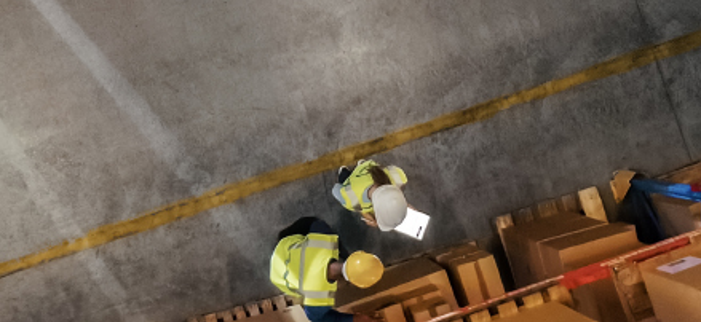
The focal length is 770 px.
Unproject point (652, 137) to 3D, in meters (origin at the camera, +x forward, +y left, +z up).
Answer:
(6.80, -2.49, 0.20)

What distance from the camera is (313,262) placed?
4.91m

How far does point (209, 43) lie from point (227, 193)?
1226 millimetres

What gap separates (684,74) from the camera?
22.5 feet

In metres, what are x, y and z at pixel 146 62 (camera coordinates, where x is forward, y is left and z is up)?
(6.10, 1.66, 0.79)

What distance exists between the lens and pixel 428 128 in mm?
6462

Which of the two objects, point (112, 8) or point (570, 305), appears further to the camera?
point (112, 8)

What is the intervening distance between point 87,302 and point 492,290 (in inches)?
123

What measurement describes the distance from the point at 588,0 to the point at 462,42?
1.14m

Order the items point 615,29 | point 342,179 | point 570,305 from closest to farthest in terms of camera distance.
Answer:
point 570,305 → point 342,179 → point 615,29

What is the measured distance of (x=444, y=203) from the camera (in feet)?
21.3

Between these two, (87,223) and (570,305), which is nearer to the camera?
(570,305)

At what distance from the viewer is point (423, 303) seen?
17.2 ft

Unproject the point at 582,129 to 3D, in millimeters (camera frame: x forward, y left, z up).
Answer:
(6686, -1894, 260)

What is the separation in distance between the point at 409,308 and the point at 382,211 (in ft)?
2.62

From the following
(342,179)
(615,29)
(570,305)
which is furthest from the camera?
(615,29)

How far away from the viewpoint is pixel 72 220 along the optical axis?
19.7ft

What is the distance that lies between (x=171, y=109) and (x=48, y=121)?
0.99 m

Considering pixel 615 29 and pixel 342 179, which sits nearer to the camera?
pixel 342 179

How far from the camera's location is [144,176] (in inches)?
240

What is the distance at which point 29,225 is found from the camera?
5981mm

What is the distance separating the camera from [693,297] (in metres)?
4.07

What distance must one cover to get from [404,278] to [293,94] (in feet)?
5.84
